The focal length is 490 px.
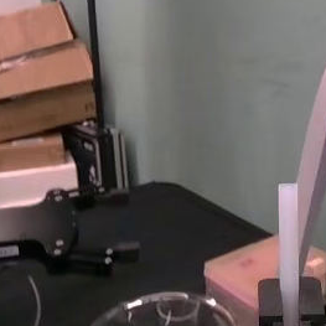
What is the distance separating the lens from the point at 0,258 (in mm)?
455

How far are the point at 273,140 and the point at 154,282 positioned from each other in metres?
0.572

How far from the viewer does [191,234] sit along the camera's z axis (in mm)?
716

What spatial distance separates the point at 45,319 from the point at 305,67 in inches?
25.74

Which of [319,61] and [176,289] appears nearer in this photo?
[176,289]

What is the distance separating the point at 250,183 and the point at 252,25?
0.385 meters

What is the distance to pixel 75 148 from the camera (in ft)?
6.343

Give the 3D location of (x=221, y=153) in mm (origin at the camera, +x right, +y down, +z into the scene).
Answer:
(154, -26, 1291)

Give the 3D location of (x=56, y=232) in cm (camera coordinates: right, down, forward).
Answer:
(-9.0, 5.9, 45.6)

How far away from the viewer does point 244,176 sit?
1210mm

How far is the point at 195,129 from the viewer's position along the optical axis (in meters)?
1.390

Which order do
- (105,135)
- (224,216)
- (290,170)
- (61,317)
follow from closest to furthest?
(61,317)
(224,216)
(290,170)
(105,135)

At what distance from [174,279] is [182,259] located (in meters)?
0.049

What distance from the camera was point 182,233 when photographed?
71.9cm

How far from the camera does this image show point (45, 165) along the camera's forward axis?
182.0 cm

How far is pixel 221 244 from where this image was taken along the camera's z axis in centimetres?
67.8

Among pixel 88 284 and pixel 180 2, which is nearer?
pixel 88 284
